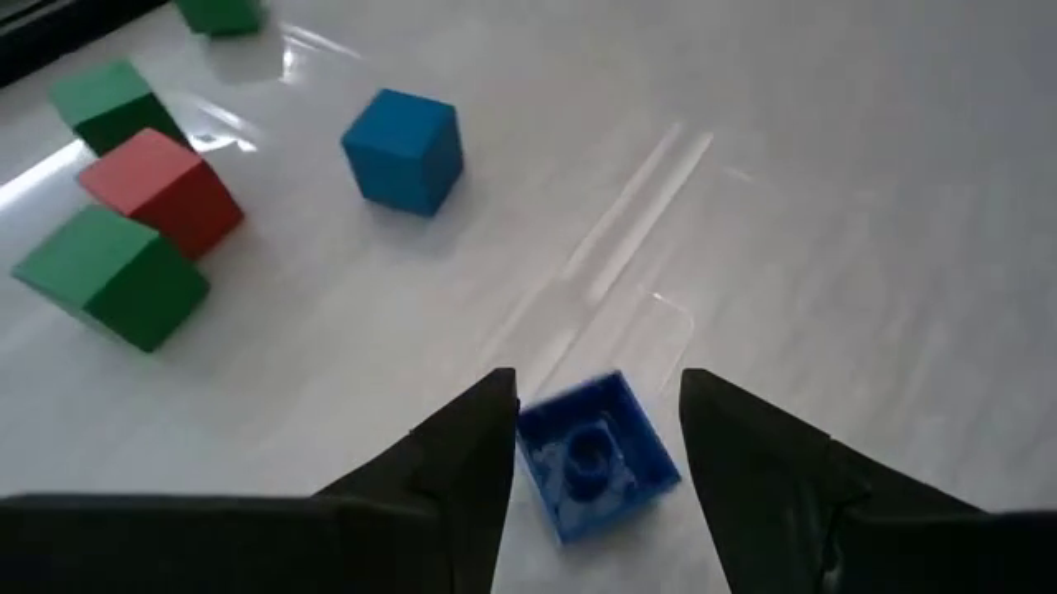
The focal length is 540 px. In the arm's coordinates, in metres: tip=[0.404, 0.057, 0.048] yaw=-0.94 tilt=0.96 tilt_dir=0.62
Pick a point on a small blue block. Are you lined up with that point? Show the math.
Small blue block: at (593, 457)
Spot straight below the gripper: (572, 457)
Error right in the image: about 0.007 m
Error up in the image: about 0.002 m
Image right, in the arm's axes = (cos(yaw), sin(yaw)) = (cos(-0.94), sin(-0.94)) = (0.590, -0.808)
Image up, in the arm's axes = (-sin(yaw), cos(yaw)) = (0.808, 0.590)
Move = error right * image right + error up * image up = 0.007 * (0.590, -0.808) + 0.002 * (0.808, 0.590) = (0.006, -0.004) m
Goal = tip + move = (0.404, 0.057) + (0.006, -0.004) = (0.410, 0.053) m
Length of the move = sqrt(0.006^2 + (-0.004)^2) = 0.007 m
Lined up (within 0.02 m)? 0.007 < 0.02, so yes
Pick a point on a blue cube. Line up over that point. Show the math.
Blue cube: at (400, 150)
Spot straight below the gripper: (572, 457)
Error right in the image: about -0.053 m
Error up in the image: about 0.094 m
Image right, in the arm's axes = (cos(yaw), sin(yaw)) = (cos(-0.94), sin(-0.94)) = (0.590, -0.808)
Image up, in the arm's axes = (-sin(yaw), cos(yaw)) = (0.808, 0.590)
Move = error right * image right + error up * image up = -0.053 * (0.590, -0.808) + 0.094 * (0.808, 0.590) = (0.045, 0.098) m
Goal = tip + move = (0.404, 0.057) + (0.045, 0.098) = (0.449, 0.155) m
Length of the move = sqrt(0.045^2 + 0.098^2) = 0.108 m
Lined up to begin with (within 0.02 m)? 0.108 >= 0.02, so no
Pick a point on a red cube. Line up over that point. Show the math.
Red cube: at (167, 185)
Spot straight below the gripper: (572, 457)
Error right in the image: about -0.127 m
Error up in the image: about 0.082 m
Image right, in the arm's axes = (cos(yaw), sin(yaw)) = (cos(-0.94), sin(-0.94)) = (0.590, -0.808)
Image up, in the arm's axes = (-sin(yaw), cos(yaw)) = (0.808, 0.590)
Move = error right * image right + error up * image up = -0.127 * (0.590, -0.808) + 0.082 * (0.808, 0.590) = (-0.009, 0.151) m
Goal = tip + move = (0.404, 0.057) + (-0.009, 0.151) = (0.395, 0.208) m
Length of the move = sqrt((-0.009)^2 + 0.151^2) = 0.151 m
Lined up to begin with (within 0.02 m)? 0.151 >= 0.02, so no
